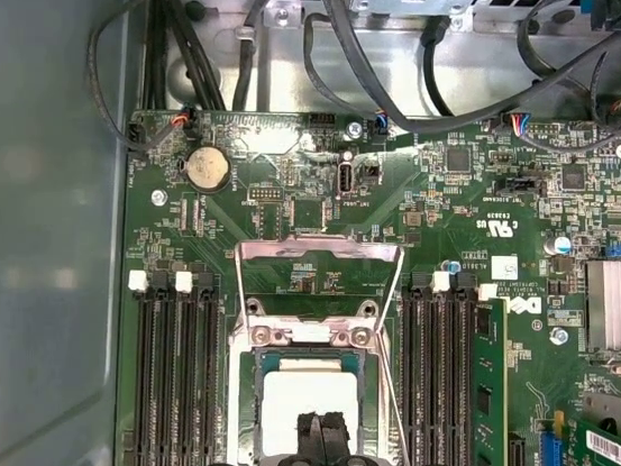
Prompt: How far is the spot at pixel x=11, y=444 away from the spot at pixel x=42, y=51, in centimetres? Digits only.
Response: 12.5

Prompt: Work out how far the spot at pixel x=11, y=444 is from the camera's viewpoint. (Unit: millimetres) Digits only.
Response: 127

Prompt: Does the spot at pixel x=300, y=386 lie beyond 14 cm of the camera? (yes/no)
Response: Yes

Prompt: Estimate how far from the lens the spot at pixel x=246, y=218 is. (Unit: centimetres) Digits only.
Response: 21.5

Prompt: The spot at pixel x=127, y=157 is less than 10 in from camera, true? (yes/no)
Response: Yes

